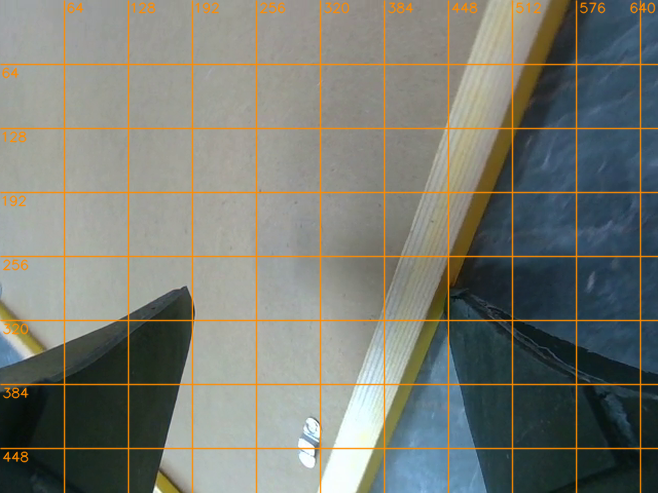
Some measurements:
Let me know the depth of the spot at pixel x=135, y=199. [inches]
about 9.6in
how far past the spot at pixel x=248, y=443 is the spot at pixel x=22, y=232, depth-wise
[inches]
about 4.4in
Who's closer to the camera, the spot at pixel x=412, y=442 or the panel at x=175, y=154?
the spot at pixel x=412, y=442
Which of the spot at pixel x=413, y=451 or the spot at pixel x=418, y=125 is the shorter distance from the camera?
the spot at pixel x=418, y=125
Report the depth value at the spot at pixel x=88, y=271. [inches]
about 11.3in
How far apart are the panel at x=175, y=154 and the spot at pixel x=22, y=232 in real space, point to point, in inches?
about 7.8in
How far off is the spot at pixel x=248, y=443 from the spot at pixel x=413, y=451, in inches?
about 3.6in
